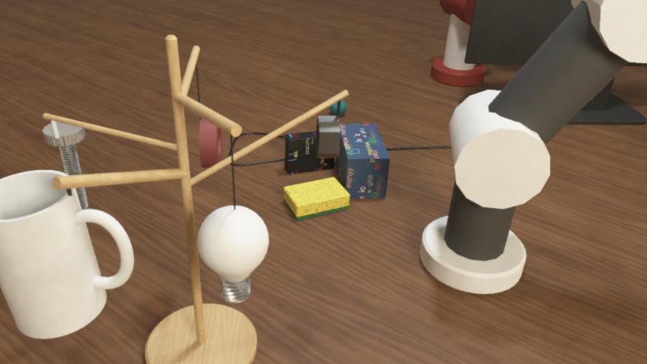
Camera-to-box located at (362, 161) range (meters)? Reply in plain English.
Relative to the camera, the box located at (362, 161) sits at a depth of 0.890 m.
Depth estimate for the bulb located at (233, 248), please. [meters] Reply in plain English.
Along the camera's viewing axis, the bulb located at (233, 248) is 0.440 m out.
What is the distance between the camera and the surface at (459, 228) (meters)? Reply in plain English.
Along the camera's viewing axis, the surface at (459, 228) is 0.736 m out.
